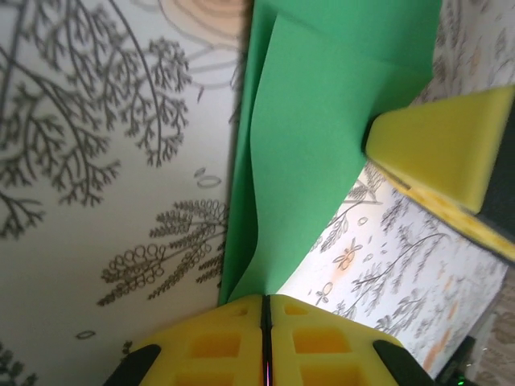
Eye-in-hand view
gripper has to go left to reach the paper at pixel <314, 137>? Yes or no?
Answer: no
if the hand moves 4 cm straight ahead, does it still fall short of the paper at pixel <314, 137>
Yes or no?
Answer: no
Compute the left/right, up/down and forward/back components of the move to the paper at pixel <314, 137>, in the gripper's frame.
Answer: right 1.4 cm, up 4.7 cm and forward 1.9 cm
